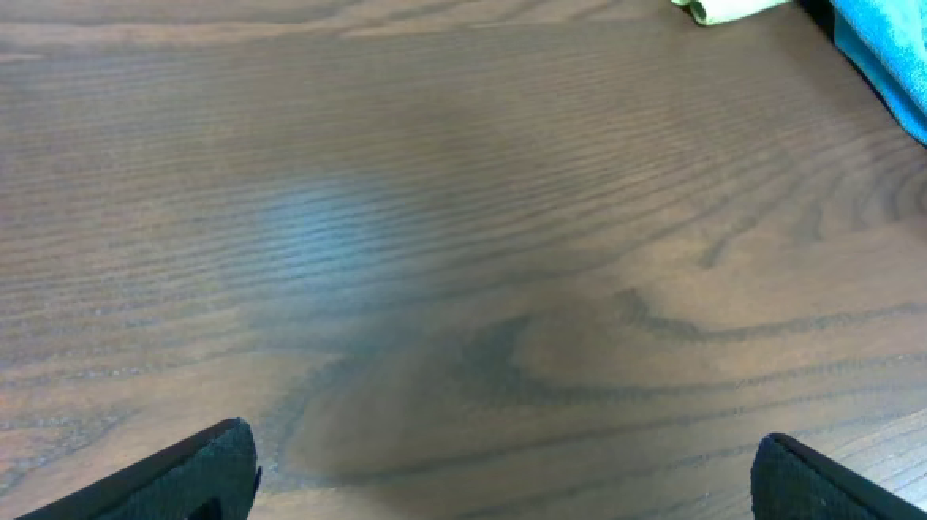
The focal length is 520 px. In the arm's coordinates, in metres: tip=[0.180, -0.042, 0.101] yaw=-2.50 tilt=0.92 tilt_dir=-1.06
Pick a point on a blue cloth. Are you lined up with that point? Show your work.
Blue cloth: at (926, 46)
Where the gripper would land, going straight down: (454, 509)
Offset right in the image ≈ 0.289 m
Offset up in the image ≈ 0.276 m
Image right, in the arm's axes = (cos(yaw), sin(yaw)) = (cos(-2.50), sin(-2.50)) = (-0.801, -0.598)
Image up, in the arm's axes = (-sin(yaw), cos(yaw)) = (0.598, -0.801)
Move = offset right × image right + offset up × image up = 0.289 × (-0.801, -0.598) + 0.276 × (0.598, -0.801) = (-0.066, -0.394) m
Goal = tip + move = (0.180, -0.042) + (-0.066, -0.394) = (0.114, -0.436) m
Length of the move = √((-0.066)² + (-0.394)²) = 0.399 m
Lined up (within 0.02 m)? 0.399 ≥ 0.02, so no
